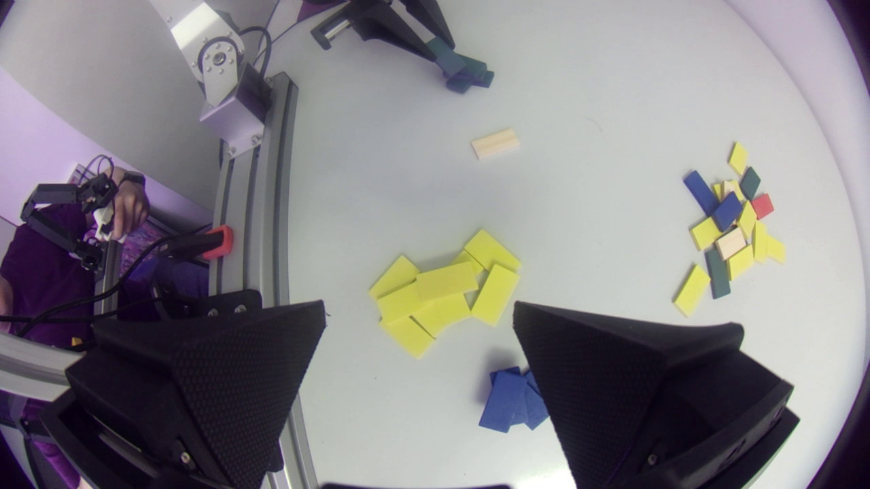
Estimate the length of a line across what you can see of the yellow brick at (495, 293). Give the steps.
Real size: about 4.1 cm
Opposite edges: (482, 320), (508, 269)
Apparent size = sqrt((508 - 482)^2 + (320 - 269)^2) = 57 px
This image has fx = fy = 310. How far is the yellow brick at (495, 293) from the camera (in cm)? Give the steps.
Depth = focal length * real size / apparent size = 310 * 4.1 / 57 = 22.3 cm
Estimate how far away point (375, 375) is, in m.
0.227
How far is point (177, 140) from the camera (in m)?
0.864
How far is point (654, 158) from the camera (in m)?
0.225
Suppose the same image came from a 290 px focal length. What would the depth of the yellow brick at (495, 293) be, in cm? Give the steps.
Depth = focal length * real size / apparent size = 290 * 4.1 / 57 = 20.9 cm
